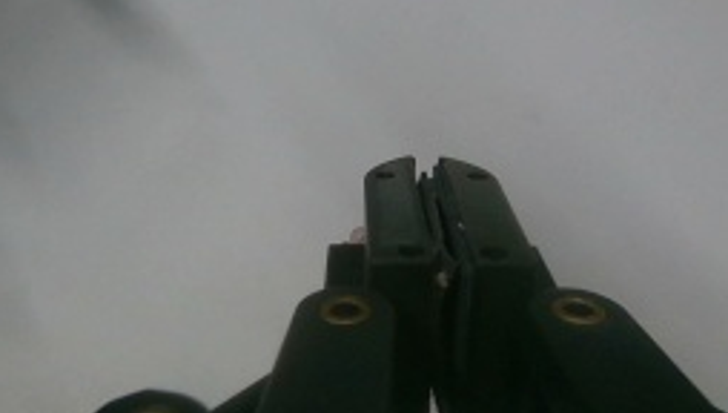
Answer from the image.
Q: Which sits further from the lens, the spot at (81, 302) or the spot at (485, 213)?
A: the spot at (81, 302)
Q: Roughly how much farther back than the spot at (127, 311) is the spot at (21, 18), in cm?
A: about 5.6 cm
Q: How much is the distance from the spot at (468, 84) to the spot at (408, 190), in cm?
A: about 12.2 cm
